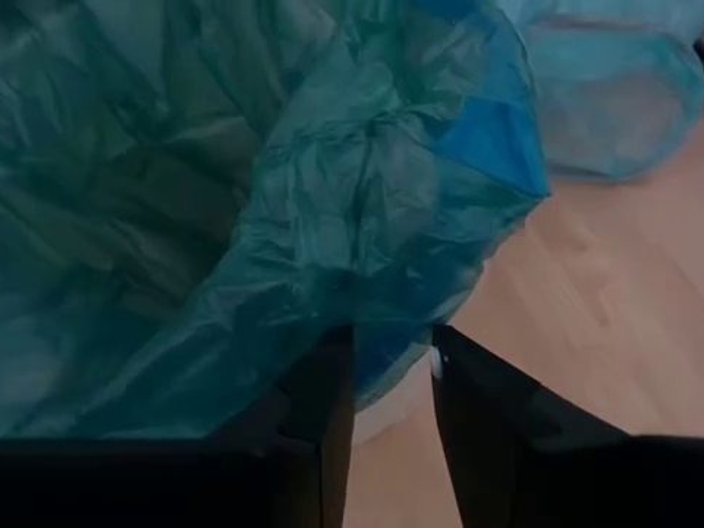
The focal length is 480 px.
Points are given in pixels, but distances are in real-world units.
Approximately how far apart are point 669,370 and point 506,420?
1.322 ft

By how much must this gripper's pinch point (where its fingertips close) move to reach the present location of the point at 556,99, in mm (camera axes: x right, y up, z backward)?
(163, 159, -290)

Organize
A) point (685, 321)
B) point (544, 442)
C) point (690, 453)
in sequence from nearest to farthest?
1. point (690, 453)
2. point (544, 442)
3. point (685, 321)

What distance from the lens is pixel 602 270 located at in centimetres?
43.0

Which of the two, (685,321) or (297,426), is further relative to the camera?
(685,321)

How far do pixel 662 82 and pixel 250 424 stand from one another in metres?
0.50

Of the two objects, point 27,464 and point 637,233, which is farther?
point 637,233

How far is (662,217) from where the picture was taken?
442 mm

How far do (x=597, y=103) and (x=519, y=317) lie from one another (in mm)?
198

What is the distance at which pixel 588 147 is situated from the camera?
0.42 meters

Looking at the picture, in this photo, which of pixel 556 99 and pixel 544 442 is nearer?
pixel 544 442

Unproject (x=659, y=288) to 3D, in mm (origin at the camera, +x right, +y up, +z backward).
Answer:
(271, -22, -415)

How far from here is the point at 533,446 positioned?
0.06 m

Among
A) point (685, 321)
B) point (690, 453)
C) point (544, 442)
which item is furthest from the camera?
point (685, 321)

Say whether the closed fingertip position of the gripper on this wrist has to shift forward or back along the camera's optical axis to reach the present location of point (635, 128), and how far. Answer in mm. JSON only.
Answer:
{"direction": "forward", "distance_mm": 307}

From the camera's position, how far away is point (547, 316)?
41.7cm

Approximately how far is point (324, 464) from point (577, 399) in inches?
14.76

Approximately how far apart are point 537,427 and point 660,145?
457 mm

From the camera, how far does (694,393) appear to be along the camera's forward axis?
370mm

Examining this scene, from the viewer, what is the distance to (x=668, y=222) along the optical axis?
0.44 metres

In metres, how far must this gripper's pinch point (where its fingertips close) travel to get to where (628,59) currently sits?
0.44

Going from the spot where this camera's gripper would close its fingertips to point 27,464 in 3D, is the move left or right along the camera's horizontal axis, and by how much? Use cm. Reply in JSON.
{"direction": "left", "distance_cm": 3.4}

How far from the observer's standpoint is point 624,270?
42.7 centimetres

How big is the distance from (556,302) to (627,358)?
7.1cm

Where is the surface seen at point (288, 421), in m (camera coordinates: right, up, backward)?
(-0.009, -0.021, -0.063)

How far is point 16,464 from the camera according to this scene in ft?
0.11

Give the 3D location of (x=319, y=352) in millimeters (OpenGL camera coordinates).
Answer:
(-6, -17, -88)
